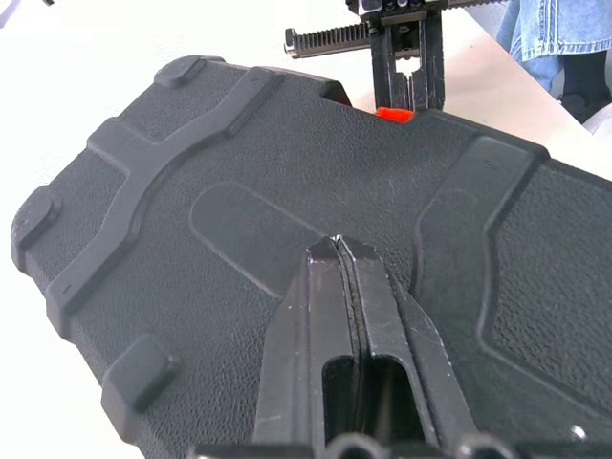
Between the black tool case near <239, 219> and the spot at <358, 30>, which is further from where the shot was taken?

the spot at <358, 30>

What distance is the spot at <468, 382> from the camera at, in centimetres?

8.9 centimetres

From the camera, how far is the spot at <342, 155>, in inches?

5.2 inches

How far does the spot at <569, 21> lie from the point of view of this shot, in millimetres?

665 millimetres

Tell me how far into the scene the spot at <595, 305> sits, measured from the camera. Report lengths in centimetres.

9.0 centimetres

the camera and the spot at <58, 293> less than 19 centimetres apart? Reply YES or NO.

YES

